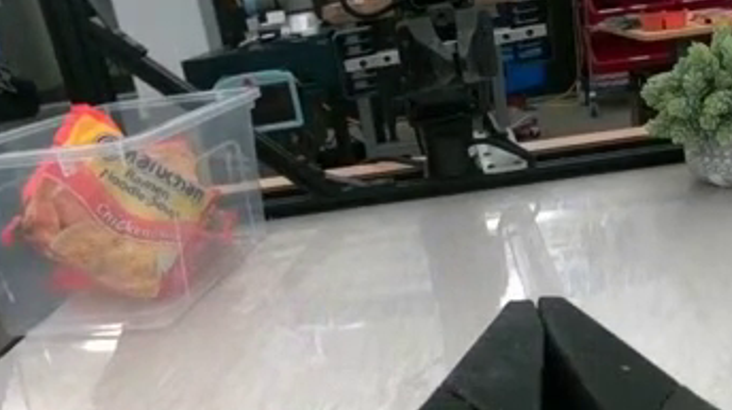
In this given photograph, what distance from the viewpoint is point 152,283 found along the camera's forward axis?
567mm

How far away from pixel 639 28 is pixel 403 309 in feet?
9.35

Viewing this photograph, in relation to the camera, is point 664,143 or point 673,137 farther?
point 664,143

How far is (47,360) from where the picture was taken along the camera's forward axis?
0.54 meters

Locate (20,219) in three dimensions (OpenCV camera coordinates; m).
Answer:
(-0.250, 0.011, 0.543)

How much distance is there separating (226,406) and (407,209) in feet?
1.12

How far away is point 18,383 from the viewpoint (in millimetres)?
516

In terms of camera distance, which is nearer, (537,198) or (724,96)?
(724,96)

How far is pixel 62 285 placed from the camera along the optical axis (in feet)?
1.89

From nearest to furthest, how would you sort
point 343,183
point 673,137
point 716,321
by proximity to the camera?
1. point 716,321
2. point 673,137
3. point 343,183

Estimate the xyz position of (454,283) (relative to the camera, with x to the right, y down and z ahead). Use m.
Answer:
(0.071, 0.062, 0.542)

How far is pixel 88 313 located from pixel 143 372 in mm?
117

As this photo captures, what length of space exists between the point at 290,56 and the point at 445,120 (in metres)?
2.14

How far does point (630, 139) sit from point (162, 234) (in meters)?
0.53

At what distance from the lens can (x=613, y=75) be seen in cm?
346.8

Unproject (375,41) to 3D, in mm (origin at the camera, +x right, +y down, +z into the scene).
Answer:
(9, -137, 581)

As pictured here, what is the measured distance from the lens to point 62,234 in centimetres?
54.5

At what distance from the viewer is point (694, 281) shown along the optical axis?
468 millimetres

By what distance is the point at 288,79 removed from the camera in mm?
2772

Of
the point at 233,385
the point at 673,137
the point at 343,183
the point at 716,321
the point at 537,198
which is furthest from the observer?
the point at 343,183

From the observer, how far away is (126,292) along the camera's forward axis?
1.884 ft

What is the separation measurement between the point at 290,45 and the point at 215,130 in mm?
2233

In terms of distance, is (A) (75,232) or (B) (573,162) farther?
(B) (573,162)
